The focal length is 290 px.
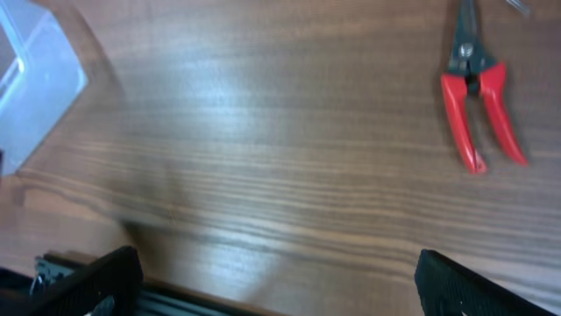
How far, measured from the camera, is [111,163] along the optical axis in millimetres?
463

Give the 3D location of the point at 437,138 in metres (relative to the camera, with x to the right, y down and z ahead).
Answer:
(0.163, -0.019, 0.288)

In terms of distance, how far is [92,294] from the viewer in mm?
71

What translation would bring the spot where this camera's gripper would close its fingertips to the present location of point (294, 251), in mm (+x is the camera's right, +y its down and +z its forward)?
(21, 83, 259)

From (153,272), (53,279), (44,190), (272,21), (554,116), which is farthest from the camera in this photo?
(44,190)

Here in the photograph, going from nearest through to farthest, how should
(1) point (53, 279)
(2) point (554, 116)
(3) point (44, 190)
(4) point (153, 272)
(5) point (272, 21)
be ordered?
1. (2) point (554, 116)
2. (5) point (272, 21)
3. (4) point (153, 272)
4. (1) point (53, 279)
5. (3) point (44, 190)

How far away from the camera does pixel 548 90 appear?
254mm

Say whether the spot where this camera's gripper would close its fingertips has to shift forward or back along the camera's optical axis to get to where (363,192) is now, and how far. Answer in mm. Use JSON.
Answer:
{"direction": "forward", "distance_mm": 224}

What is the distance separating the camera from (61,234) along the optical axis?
523 millimetres

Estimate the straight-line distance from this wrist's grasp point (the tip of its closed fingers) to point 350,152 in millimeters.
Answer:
244

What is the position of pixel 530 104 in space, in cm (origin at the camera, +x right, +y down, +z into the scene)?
(23.2, -4.8, 25.9)

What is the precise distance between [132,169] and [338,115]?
32.9cm

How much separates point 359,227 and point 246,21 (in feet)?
0.94

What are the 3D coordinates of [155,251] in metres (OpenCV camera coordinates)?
(-0.190, 0.146, 0.439)

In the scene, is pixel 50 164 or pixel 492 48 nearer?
pixel 492 48

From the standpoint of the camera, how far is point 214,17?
375mm

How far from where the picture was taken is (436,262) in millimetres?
84

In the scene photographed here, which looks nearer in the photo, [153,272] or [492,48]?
[492,48]

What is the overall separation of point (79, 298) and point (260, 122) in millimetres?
304

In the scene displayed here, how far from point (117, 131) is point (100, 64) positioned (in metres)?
0.11

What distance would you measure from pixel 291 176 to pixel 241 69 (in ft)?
0.50

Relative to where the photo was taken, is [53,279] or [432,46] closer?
[432,46]

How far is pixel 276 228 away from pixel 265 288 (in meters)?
0.08

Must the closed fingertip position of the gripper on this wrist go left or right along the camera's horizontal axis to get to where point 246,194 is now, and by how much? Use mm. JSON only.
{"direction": "left", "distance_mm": 41}

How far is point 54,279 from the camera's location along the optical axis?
0.50 m

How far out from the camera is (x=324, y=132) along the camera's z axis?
0.33 m

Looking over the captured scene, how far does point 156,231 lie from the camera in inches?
17.16
